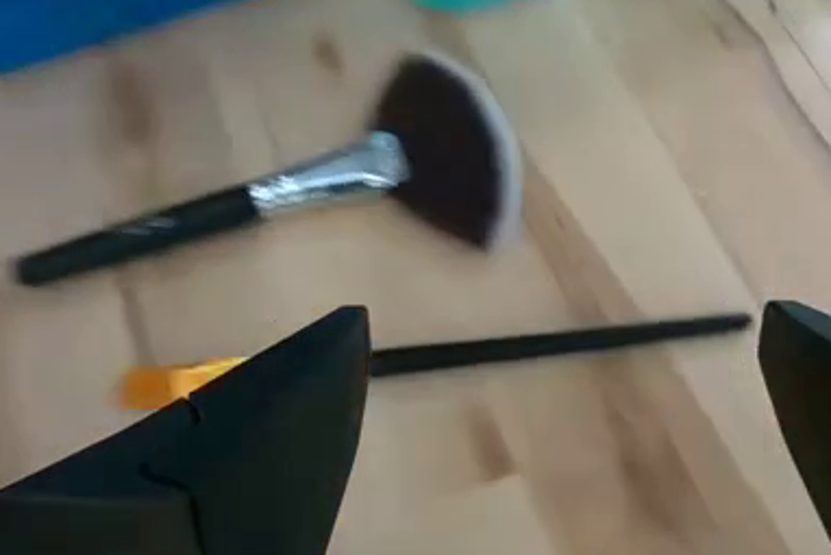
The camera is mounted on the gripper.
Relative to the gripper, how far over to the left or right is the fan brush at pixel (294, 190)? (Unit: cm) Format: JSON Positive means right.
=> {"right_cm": -8.0}
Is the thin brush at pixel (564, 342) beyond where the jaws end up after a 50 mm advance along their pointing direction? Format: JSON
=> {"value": true}
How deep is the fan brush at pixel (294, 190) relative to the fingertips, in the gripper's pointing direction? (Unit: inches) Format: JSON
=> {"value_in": 4.4}
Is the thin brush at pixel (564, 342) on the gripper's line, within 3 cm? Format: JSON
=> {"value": false}
